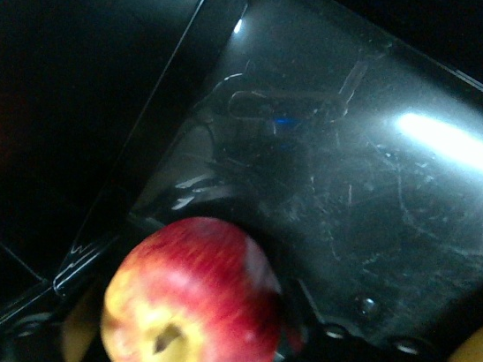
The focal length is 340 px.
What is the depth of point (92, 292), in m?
0.14
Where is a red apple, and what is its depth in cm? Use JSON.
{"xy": [192, 300], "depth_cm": 12.0}
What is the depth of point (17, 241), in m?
0.14
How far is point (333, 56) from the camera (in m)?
0.15
